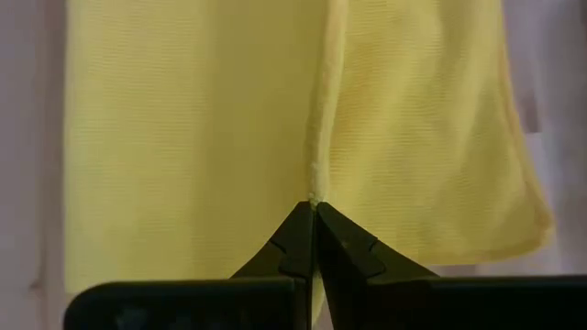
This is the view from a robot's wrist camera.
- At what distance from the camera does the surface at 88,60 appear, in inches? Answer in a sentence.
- By my estimate, the surface at 88,60 is 6.0 inches from the camera.
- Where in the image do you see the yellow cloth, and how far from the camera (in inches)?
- 183,137, 6.0 inches
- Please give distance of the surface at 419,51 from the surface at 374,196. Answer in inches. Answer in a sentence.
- The 3D distance between the surface at 419,51 and the surface at 374,196 comes to 3.1 inches.
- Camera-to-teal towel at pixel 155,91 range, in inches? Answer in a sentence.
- No teal towel in view, so I can't say.
